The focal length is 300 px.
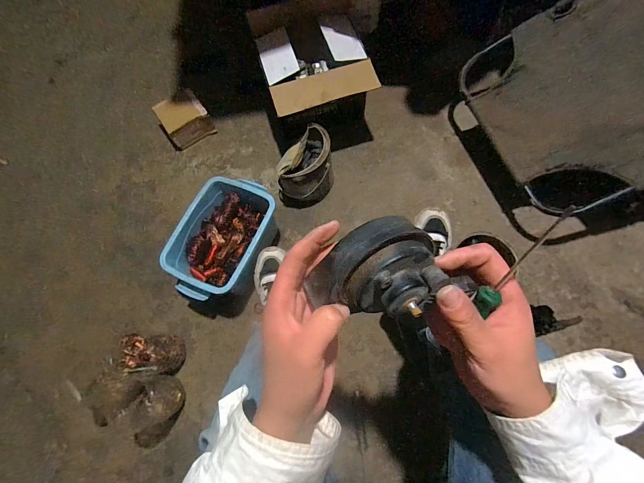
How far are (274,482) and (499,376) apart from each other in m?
0.176

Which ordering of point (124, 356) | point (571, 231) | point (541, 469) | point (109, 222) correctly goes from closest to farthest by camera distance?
point (541, 469)
point (124, 356)
point (571, 231)
point (109, 222)

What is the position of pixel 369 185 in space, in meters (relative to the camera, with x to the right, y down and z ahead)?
(0.141, -0.165, 0.892)

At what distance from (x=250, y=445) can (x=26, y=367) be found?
0.933 meters

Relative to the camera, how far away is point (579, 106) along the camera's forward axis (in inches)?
27.53

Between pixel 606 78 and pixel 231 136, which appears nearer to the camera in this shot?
pixel 606 78

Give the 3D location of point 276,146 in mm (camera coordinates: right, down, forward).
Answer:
(-145, -299, 956)

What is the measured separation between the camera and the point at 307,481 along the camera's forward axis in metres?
0.219

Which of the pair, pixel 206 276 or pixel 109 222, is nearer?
pixel 206 276

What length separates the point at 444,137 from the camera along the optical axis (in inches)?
36.08

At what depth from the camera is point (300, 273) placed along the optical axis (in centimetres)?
24.6

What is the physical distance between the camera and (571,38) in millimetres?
727

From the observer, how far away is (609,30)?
70.7cm

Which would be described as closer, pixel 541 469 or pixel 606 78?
pixel 541 469

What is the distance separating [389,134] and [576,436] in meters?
0.873

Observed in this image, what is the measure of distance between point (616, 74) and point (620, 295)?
1.679 ft

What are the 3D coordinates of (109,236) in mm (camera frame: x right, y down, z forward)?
(-640, -15, 912)

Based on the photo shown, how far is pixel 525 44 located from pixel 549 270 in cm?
56.8

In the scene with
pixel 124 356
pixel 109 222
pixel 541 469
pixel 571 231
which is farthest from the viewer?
pixel 109 222

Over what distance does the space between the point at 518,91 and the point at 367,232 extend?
82.2 cm

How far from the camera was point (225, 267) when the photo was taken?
2.395ft

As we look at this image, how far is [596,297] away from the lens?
740 millimetres

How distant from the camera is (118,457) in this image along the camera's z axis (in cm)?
69.6
